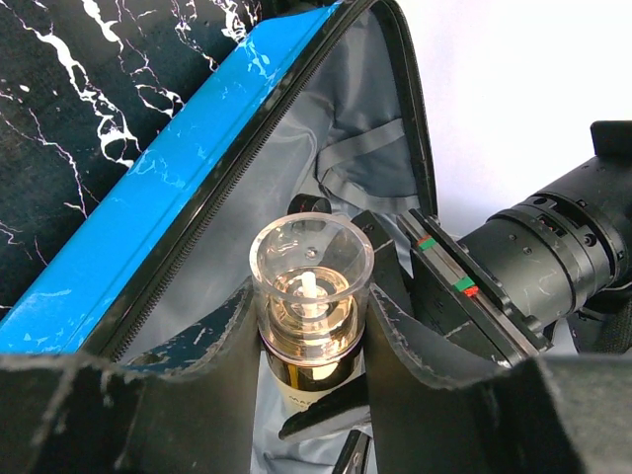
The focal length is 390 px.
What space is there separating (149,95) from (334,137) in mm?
216

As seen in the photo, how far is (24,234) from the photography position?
231 millimetres

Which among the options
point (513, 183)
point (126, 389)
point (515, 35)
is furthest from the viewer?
point (513, 183)

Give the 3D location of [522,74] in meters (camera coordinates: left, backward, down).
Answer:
(-0.264, -0.498, -0.217)

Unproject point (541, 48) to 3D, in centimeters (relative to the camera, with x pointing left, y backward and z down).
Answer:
(-27.1, -46.7, -23.5)

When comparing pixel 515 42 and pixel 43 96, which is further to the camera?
pixel 515 42

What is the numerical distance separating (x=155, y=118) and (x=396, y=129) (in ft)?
0.79

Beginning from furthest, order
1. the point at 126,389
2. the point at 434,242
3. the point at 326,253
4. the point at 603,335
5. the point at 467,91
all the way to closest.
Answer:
the point at 467,91 → the point at 603,335 → the point at 434,242 → the point at 326,253 → the point at 126,389

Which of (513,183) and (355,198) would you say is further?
(513,183)

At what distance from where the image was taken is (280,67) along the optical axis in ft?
0.81

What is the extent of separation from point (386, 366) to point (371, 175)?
424mm

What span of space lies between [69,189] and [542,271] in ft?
0.90

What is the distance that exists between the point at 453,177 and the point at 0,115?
0.62 metres

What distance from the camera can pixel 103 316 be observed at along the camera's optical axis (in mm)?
174

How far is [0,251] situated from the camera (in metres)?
0.22

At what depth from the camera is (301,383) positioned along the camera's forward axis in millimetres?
120

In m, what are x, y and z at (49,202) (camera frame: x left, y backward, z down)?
(0.168, -0.238, -0.024)

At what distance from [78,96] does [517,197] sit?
62.7 cm

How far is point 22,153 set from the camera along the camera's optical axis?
0.22 meters

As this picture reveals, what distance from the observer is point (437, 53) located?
533 millimetres

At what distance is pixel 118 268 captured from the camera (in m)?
0.19

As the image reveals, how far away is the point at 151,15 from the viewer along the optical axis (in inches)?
10.39

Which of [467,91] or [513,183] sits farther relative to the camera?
[513,183]
